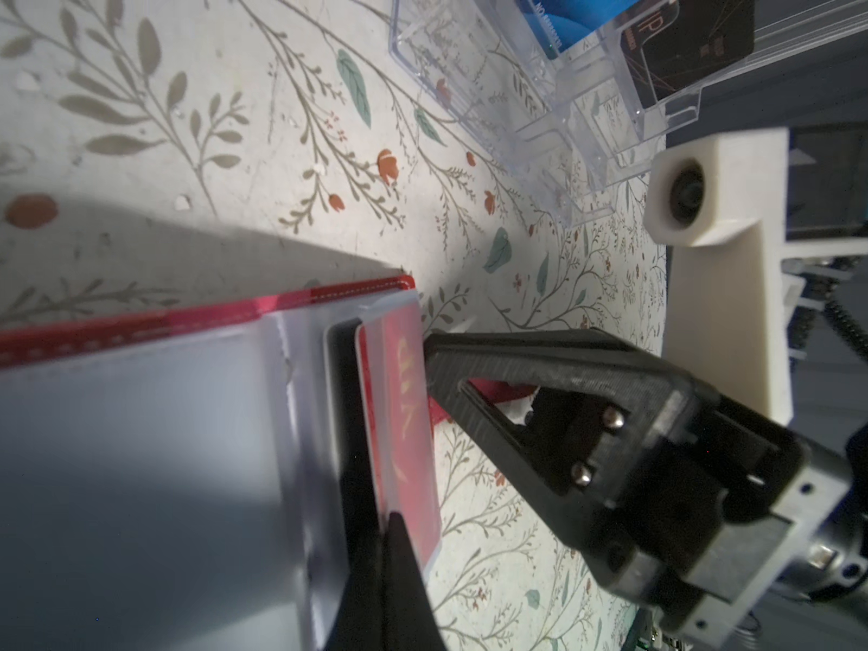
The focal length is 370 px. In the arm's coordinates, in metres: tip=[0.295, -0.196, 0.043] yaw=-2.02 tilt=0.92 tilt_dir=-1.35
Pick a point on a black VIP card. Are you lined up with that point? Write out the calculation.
Black VIP card: pixel (694, 37)
Going straight down, the gripper lands at: (315, 499)
Error right in the picture ≈ 0.179 m
Error up in the picture ≈ 0.197 m
Picture right, in the arm's axes = (cos(yaw), sin(yaw)) = (cos(-2.02), sin(-2.02)) = (-0.434, -0.901)
Picture up, in the arm's axes = (-sin(yaw), cos(yaw)) = (0.901, -0.434)
Move = error right * picture right + error up * picture up = 0.179 * (-0.434, -0.901) + 0.197 * (0.901, -0.434) = (0.100, -0.247) m
New position = tip + move = (0.295, -0.196) + (0.100, -0.247) = (0.395, -0.443) m
Distance to move = sqrt(0.100^2 + (-0.247)^2) = 0.266 m
Lined up (within 0.02 m)? 0.266 >= 0.02, so no
